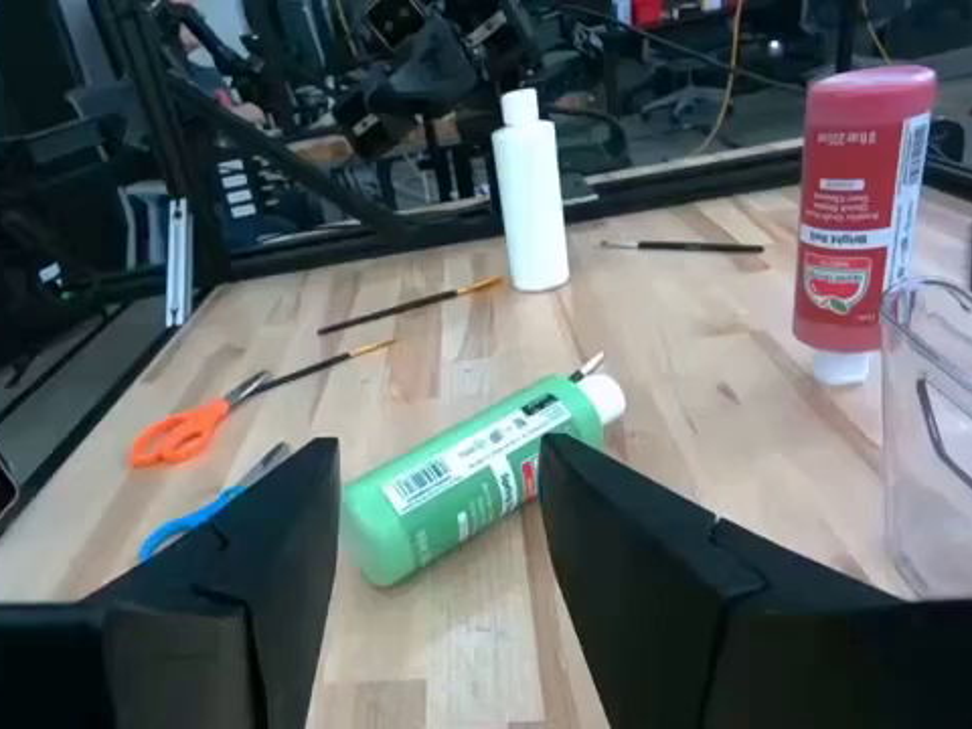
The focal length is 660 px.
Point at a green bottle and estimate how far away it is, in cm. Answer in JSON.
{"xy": [478, 482], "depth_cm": 30.2}
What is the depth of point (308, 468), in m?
0.091
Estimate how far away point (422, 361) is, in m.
0.500
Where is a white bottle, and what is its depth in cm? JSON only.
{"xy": [527, 181], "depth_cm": 52.8}
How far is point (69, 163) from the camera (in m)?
0.865
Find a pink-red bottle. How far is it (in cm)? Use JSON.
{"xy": [857, 213], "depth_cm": 31.0}
